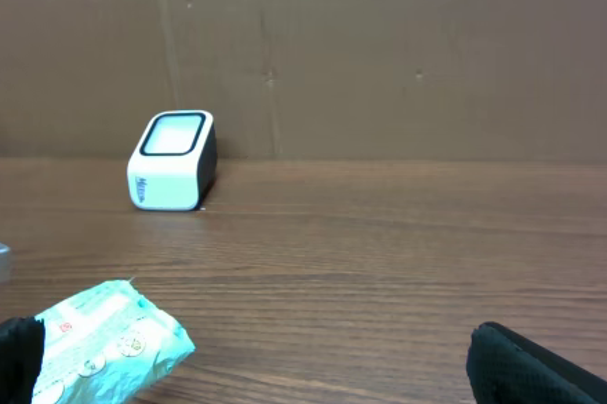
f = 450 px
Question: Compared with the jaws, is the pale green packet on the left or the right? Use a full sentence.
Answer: Relative to my fingers, the pale green packet is on my left.

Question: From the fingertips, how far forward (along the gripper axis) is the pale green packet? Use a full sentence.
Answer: The forward offset of the pale green packet from the gripper's fingertips along the gripper's pointing direction is 8.4 cm.

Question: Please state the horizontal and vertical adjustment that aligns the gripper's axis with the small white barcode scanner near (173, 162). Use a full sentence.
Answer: The sideways and vertical offset from the gripper's axis to the small white barcode scanner near (173, 162) is 10.0 cm left and 12.7 cm down.

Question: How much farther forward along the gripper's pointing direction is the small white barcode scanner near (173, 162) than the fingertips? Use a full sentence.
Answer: For the fingertips to be even with the small white barcode scanner near (173, 162), the arm must advance 41.0 cm.

